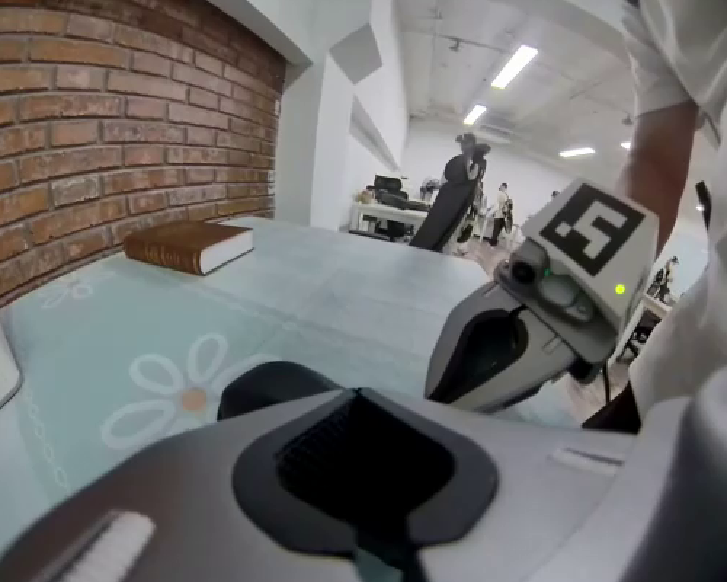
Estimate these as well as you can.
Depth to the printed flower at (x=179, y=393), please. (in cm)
13.5 cm
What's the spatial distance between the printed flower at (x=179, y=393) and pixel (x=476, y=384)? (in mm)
226 mm
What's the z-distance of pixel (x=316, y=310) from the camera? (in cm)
28.0 cm
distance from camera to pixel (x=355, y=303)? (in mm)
312 mm
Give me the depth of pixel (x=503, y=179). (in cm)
470.6 cm
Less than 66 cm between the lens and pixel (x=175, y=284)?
yes
